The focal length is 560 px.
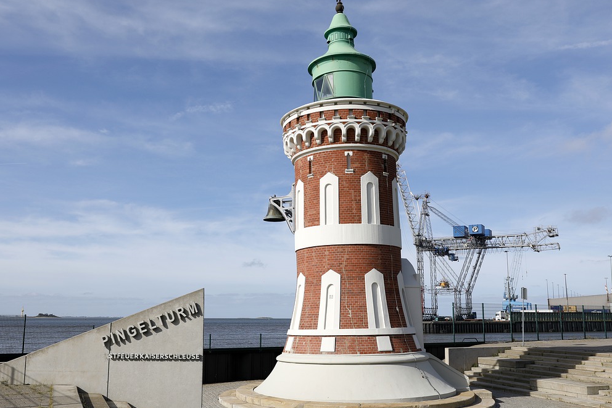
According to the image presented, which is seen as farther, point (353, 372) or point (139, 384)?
point (353, 372)

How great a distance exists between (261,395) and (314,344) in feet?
6.84

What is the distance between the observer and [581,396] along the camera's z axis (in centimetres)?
1656

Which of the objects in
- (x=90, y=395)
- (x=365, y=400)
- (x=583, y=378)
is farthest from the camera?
(x=583, y=378)

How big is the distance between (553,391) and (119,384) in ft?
43.2

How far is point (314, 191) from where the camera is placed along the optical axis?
17106 mm

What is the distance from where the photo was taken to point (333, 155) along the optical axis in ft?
55.7

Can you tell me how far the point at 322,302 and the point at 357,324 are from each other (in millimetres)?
1178

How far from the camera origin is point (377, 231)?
16676mm

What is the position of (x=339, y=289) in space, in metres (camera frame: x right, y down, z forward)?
(0.95, 2.47, 16.19)

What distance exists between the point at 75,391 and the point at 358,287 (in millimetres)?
8042

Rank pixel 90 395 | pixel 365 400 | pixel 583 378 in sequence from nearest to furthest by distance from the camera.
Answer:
pixel 90 395 < pixel 365 400 < pixel 583 378

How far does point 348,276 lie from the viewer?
16299 mm

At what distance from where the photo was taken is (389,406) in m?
14.1

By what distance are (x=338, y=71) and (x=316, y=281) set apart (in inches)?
263

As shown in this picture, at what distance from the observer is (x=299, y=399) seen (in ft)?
49.2

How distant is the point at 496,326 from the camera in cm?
7304

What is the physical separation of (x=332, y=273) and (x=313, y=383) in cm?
313

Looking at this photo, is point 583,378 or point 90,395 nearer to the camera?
point 90,395

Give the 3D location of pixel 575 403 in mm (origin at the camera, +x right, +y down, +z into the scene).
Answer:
(7773, 5762, 16392)

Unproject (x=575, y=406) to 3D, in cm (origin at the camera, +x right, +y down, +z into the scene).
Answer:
(760, 570, 1602)

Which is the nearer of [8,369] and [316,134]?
[8,369]

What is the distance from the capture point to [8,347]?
47575mm
